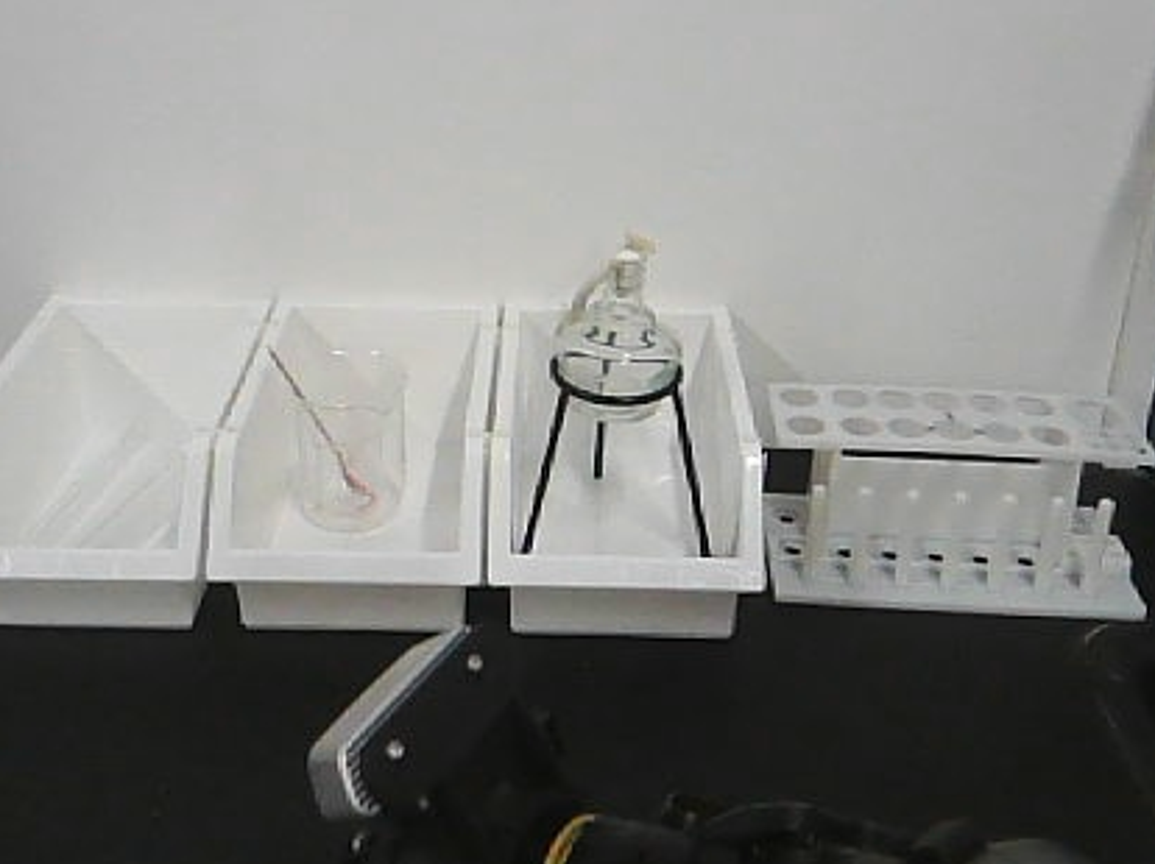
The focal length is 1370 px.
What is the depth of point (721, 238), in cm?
92.2
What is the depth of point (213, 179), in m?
0.919
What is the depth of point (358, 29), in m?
0.875
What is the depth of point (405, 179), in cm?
91.7
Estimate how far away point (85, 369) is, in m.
0.963
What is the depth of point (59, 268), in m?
0.952
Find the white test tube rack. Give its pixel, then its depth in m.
(935, 497), 0.865 m
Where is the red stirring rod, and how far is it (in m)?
(361, 486), 0.921 m
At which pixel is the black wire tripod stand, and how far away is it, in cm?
(673, 394), 95.3 cm
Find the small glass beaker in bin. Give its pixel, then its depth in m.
(355, 402), 0.965 m
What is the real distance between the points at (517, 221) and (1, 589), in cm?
39.4
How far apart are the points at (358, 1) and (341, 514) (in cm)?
33.3
